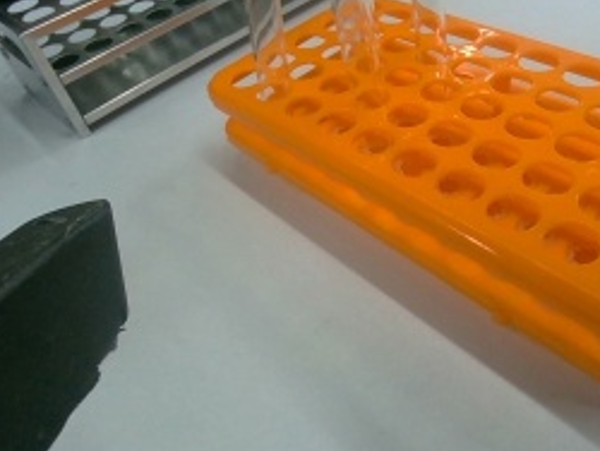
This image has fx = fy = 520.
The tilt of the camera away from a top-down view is 44°.
